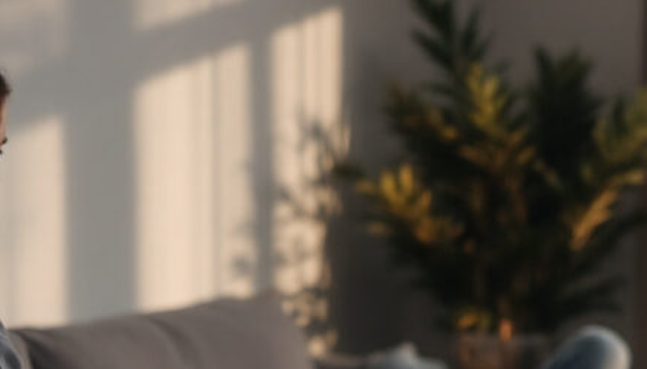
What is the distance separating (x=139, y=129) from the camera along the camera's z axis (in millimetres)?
3474

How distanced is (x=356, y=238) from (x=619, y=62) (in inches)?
35.7

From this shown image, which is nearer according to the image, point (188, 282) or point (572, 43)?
point (188, 282)

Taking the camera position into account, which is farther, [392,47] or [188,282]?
[392,47]

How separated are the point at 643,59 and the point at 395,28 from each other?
0.73 metres

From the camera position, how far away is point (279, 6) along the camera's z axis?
392 cm

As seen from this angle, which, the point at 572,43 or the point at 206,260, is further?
the point at 572,43

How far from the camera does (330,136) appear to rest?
413 cm

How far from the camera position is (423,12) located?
4090 millimetres

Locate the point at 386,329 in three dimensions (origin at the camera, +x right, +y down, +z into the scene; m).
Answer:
(0.19, 0.43, 4.36)

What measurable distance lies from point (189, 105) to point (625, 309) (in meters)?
1.46

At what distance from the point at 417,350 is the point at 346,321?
387 mm

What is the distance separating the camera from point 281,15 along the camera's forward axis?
3.92 m

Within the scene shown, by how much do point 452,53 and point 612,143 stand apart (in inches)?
20.5

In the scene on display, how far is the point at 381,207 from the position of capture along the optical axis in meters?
3.93

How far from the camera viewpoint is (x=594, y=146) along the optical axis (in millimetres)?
3982

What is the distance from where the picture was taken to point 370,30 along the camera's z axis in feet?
14.0

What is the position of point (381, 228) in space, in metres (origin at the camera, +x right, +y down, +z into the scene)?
(0.16, 0.12, 3.96)

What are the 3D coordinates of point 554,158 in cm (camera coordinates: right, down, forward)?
(63, -7, 404)

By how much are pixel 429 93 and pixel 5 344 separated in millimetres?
2789

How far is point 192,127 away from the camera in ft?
11.9
